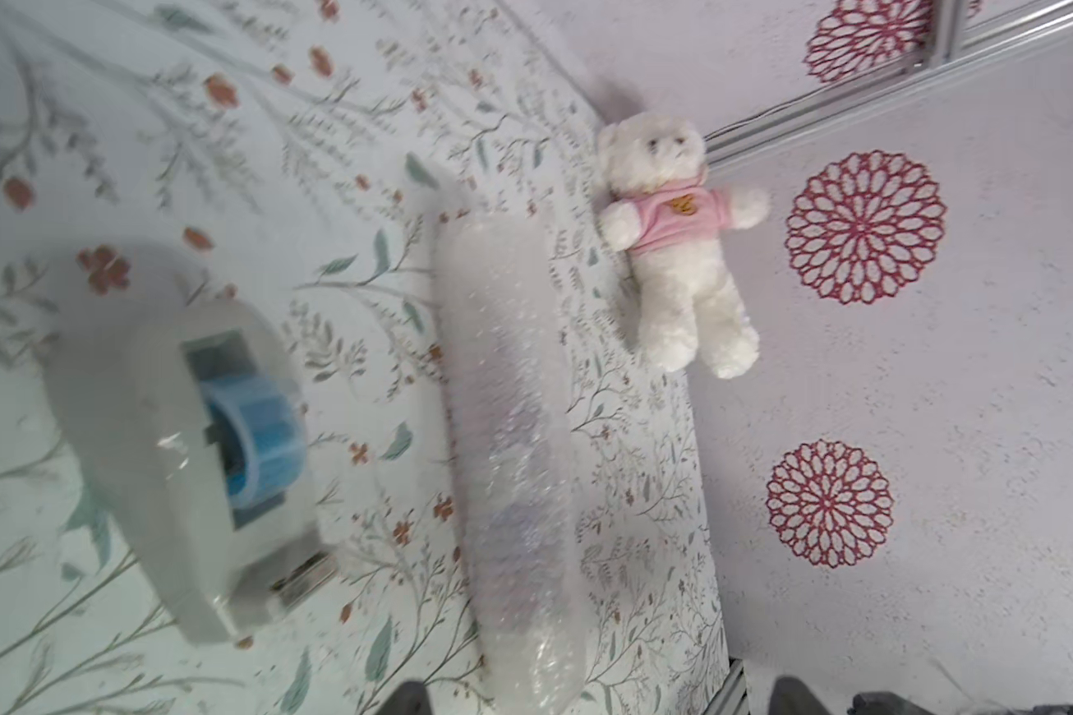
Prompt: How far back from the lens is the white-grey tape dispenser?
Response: 17.9 centimeters

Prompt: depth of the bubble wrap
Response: 32.1 centimeters

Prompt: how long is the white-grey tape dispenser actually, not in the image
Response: 10.8 centimeters

